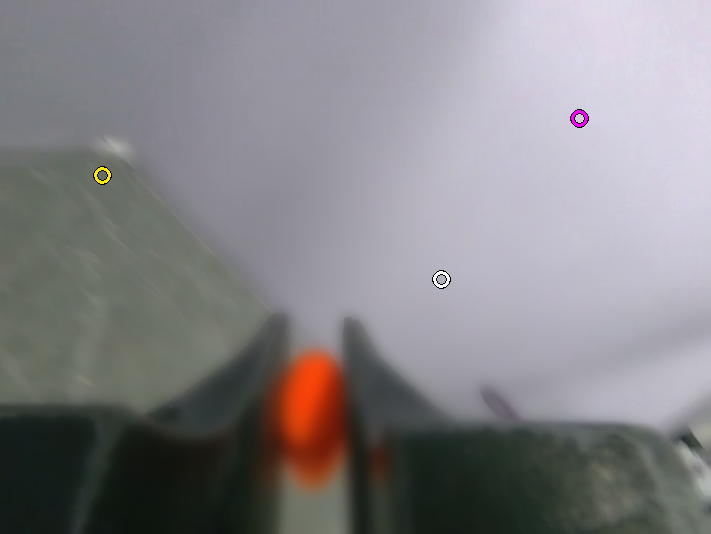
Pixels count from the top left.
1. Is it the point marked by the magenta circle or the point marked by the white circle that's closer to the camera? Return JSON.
{"estimate": "point marked by the magenta circle"}
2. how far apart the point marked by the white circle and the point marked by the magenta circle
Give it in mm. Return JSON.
{"estimate_mm": 305}
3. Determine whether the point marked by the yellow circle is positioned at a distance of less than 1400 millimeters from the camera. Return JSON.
{"estimate": true}
